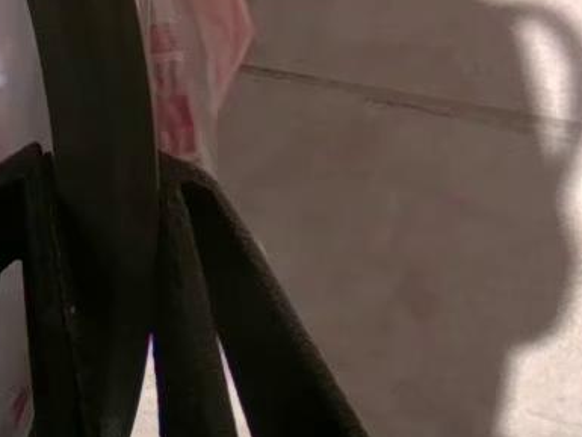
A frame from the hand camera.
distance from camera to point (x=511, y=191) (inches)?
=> It's roughly 17.4 in from the lens.
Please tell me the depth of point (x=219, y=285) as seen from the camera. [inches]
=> About 4.5 in.
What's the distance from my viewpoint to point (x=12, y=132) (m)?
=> It's roughly 0.135 m from the lens.
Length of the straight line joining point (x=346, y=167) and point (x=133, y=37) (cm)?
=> Roughly 32.5 cm.
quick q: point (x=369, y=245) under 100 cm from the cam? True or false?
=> True
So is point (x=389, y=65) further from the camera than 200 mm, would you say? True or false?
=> True
